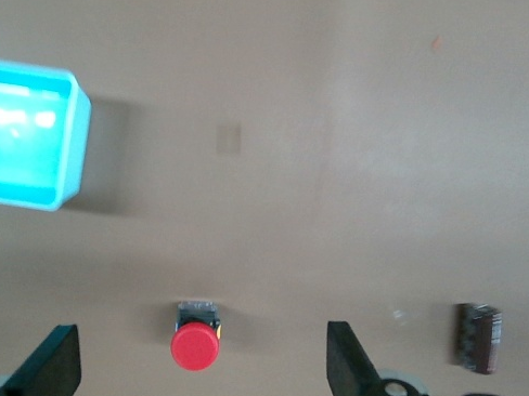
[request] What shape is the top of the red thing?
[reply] It is round.
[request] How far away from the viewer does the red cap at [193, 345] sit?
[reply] around 33.8cm
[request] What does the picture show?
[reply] A plain greyish-beige surface seen from above, with a bright blue tray at the left, a small item with a red round top near the bottom, a small dark object at the right, and black gripper fingers at the bottom edge.
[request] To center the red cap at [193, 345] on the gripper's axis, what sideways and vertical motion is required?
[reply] 2.1cm left, then 9.1cm down
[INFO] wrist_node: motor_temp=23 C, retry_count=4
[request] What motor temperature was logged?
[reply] 23 C
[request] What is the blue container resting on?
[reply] It is resting on a plain greyish-beige surface.
